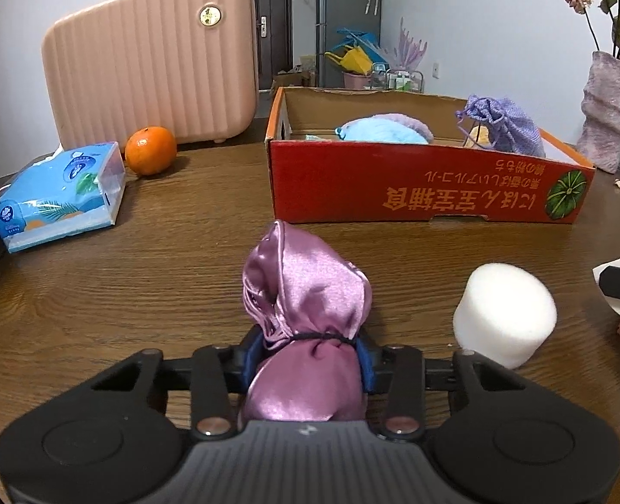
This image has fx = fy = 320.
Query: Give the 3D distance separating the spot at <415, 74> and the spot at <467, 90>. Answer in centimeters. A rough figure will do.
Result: ~53 cm
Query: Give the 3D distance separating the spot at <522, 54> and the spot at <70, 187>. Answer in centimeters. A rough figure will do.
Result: ~134 cm
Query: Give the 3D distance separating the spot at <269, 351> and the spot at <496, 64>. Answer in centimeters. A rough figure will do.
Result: ~143 cm
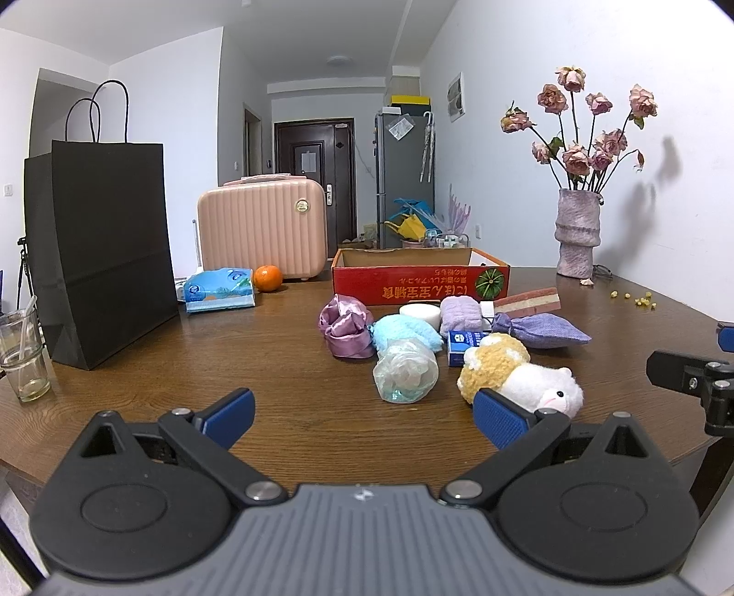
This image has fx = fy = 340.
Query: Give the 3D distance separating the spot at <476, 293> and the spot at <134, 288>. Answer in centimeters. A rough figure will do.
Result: ~60 cm
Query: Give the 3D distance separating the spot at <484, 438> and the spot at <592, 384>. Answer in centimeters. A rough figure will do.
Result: ~17 cm
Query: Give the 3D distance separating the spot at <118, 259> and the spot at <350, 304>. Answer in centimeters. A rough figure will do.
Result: ~37 cm
